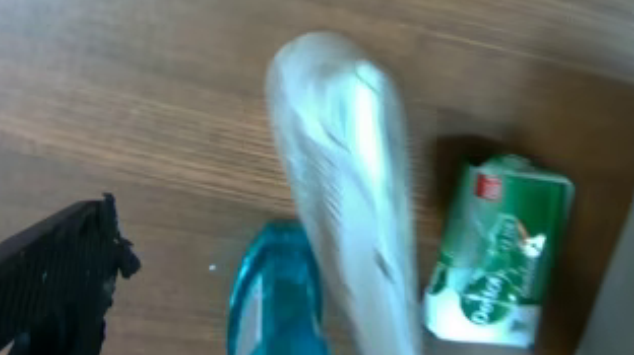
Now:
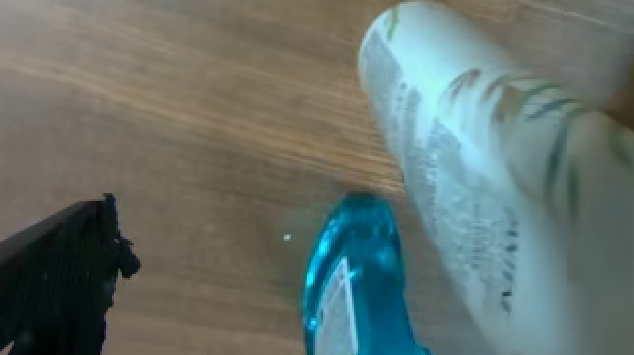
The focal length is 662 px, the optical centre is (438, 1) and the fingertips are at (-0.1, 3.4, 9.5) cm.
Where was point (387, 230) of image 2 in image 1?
[303, 250]
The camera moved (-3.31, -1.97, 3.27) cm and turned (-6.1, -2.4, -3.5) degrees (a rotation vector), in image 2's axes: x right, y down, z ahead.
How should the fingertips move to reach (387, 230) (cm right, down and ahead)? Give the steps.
Match in image 1: (303, 250)
Lens distortion: small
Without the rotation = (303, 250) rotated by (6.1, 2.4, 3.5) degrees = (323, 163)
Parallax in y = 163 - 230 = -67 px
Pixels from centre = 163 - 1 = 162 px
Depth = (focal length * move down - pixels from centre * move ahead) / parallax = (662 * (-1.97) - 162 * 3.27) / (-67) = (-1304.14 - 529.74) / (-67) = -1833.88 / (-67) = 27.4 cm
Right of the camera = (x - centre x) * depth / focal length = (387 - 438) * 27.4 / 662 = -2.1 cm
Down from the camera = (y - centre y) * depth / focal length = (230 - 1) * 27.4 / 662 = 9.5 cm
Offset = (right, down, depth) - fingertips = (-2.1, 9.5, 27.4) - (-0.1, 3.4, 9.5) = (-2.0, 6.1, 17.9) cm
Would the fingertips close on that exact spot? no
